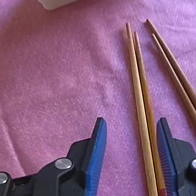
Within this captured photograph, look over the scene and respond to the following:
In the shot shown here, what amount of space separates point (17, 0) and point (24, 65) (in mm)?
76

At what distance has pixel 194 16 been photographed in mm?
193

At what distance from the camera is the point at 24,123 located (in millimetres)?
181

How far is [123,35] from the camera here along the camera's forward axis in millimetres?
191

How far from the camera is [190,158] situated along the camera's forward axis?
0.083 metres

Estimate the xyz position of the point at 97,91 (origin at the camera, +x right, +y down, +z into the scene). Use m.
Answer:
(0.000, -0.006, 0.184)

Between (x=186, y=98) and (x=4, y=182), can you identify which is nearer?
(x=4, y=182)

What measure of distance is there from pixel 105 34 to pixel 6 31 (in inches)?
4.05

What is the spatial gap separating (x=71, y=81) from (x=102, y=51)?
0.125ft

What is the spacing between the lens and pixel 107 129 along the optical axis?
0.588 ft

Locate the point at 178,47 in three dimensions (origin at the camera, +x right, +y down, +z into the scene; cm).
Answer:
(7.7, -4.8, 18.8)

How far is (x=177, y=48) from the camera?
18.8cm

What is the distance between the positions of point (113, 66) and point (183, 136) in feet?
0.293

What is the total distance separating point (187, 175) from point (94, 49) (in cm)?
14.2

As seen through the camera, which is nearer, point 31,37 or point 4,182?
point 4,182

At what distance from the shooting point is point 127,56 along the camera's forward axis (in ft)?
0.618

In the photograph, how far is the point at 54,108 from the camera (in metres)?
0.183

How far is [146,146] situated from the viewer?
0.172 meters

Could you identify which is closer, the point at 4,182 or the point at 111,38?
the point at 4,182

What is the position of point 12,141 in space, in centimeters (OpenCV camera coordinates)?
(-7.9, 4.1, 17.9)

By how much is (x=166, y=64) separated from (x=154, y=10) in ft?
0.192
